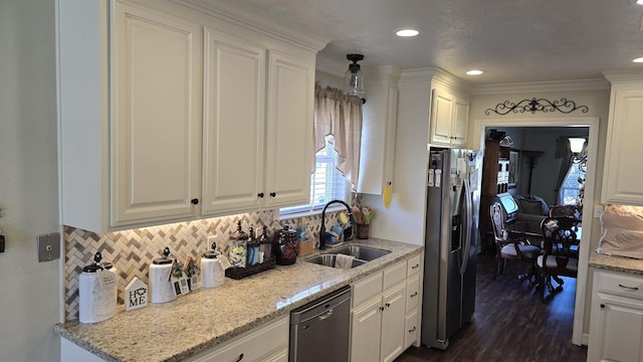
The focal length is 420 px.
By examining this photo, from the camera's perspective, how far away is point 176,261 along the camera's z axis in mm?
2205

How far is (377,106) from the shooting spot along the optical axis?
11.8 feet

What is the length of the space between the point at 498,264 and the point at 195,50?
210 inches

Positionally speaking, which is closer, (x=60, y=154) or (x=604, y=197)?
(x=60, y=154)

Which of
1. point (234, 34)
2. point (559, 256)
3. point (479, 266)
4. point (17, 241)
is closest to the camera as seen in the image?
point (17, 241)

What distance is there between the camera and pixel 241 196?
7.34 ft

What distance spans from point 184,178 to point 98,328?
2.35 ft

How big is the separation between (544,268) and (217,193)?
13.9ft

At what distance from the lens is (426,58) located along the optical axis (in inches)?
123

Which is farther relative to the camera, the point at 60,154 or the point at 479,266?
the point at 479,266

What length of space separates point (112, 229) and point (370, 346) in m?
1.97

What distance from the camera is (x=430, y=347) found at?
369 centimetres

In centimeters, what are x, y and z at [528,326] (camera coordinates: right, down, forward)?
(209, 146, 424)

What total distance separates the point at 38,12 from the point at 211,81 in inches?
28.5

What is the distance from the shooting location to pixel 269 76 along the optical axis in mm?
2354

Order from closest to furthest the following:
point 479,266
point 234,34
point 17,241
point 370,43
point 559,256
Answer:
point 17,241, point 234,34, point 370,43, point 559,256, point 479,266

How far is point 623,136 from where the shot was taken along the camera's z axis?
3.36 meters

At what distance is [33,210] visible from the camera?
5.71 ft

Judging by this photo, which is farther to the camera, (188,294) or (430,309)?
(430,309)

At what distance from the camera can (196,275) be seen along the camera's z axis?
7.33 ft

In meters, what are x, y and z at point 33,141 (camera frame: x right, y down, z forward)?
(-1.18, -0.16, 1.73)

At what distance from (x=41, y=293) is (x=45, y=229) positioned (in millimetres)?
264

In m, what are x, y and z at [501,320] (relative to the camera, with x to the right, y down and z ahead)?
(1.87, 1.44, 4.37)
